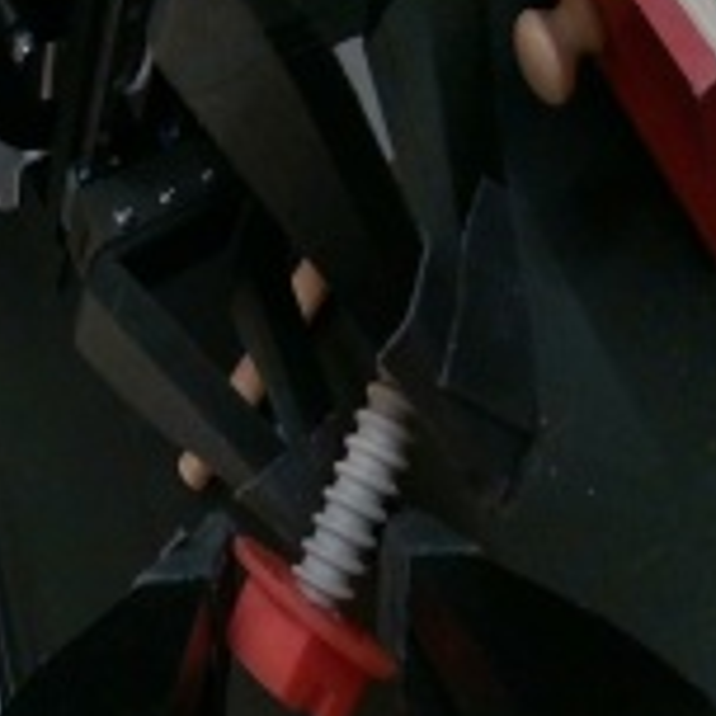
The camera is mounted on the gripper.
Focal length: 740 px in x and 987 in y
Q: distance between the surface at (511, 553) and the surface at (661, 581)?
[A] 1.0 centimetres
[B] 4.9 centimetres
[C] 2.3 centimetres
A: B
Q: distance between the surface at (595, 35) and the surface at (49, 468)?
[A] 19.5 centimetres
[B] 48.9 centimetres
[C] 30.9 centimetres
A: C
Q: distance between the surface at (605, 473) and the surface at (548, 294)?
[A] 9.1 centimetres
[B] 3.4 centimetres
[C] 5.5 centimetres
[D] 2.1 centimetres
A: C
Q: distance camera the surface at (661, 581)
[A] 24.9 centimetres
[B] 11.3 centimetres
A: A
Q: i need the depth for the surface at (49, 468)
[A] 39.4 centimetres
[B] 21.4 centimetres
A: A
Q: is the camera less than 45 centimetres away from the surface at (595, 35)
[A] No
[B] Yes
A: B
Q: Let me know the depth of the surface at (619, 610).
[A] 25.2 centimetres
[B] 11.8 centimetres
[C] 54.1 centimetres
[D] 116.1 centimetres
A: A
